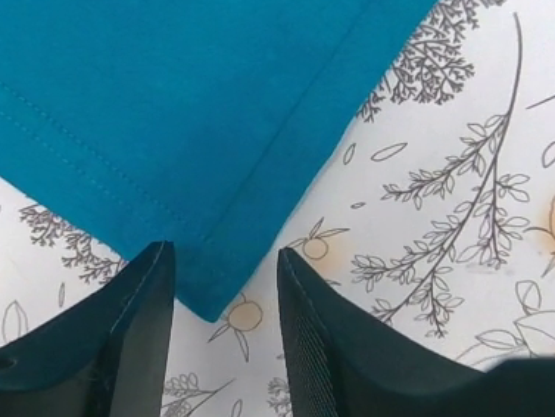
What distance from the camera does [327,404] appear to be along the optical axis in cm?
6.8

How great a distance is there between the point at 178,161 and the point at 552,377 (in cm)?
12.4

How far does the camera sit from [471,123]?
0.143 metres

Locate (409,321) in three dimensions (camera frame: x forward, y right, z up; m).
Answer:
(0.168, 0.037, -0.032)

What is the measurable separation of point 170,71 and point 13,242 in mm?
72

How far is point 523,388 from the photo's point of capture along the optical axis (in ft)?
0.112

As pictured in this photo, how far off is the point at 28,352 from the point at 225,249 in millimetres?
86

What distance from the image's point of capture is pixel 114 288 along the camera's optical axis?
0.107m

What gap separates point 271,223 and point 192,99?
1.54 inches

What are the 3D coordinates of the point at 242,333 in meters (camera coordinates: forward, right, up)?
(0.173, -0.011, -0.037)

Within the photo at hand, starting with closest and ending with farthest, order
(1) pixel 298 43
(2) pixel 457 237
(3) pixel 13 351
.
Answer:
(3) pixel 13 351, (1) pixel 298 43, (2) pixel 457 237

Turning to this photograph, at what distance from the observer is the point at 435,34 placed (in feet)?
0.443

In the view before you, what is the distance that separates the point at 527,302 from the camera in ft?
0.537

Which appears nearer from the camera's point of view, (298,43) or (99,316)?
(99,316)

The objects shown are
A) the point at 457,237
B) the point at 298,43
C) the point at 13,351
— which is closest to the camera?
the point at 13,351

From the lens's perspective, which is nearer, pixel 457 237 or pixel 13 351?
pixel 13 351

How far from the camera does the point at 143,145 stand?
0.148 meters

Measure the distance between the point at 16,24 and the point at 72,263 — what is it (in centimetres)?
6.9

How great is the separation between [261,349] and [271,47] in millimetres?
90

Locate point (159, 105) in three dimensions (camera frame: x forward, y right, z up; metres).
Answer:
(0.143, -0.030, 0.026)

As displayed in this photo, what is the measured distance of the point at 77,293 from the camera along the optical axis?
170 mm

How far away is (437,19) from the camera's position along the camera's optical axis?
0.134 meters

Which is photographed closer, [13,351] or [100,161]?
[13,351]
